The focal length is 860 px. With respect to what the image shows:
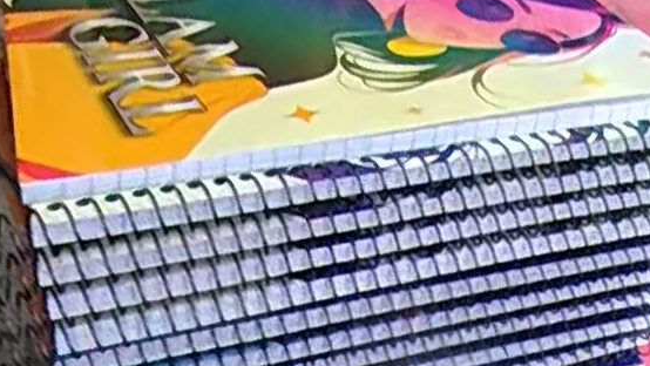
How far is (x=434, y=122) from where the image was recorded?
22.8 centimetres

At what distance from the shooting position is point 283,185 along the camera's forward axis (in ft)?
0.701

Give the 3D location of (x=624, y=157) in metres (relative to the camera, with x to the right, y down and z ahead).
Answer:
(0.088, -0.007, 0.248)

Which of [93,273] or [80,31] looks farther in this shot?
[80,31]

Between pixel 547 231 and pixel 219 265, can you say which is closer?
pixel 219 265

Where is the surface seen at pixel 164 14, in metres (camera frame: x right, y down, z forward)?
(-0.051, -0.053, 0.279)

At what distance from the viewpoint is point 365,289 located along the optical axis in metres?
0.245

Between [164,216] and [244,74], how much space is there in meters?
0.060

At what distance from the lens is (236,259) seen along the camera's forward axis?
22.2 centimetres

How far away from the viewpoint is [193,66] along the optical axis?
25.0 centimetres

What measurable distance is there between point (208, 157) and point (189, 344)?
57 millimetres

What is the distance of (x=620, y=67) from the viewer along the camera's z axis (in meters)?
0.262

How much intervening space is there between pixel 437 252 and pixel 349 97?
51 millimetres

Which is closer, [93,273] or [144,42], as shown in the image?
[93,273]

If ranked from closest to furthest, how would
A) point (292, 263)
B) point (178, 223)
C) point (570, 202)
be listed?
1. point (178, 223)
2. point (292, 263)
3. point (570, 202)

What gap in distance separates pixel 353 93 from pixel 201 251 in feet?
0.203

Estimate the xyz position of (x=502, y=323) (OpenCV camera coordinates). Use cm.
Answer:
(5.7, 4.5, 27.4)

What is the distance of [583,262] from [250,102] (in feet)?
0.386

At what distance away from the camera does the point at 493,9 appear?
29.8 cm

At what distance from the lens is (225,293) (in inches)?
8.98

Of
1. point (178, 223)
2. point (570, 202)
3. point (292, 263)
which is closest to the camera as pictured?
point (178, 223)

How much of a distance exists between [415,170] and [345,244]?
1.10 inches

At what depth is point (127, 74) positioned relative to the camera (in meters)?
0.242
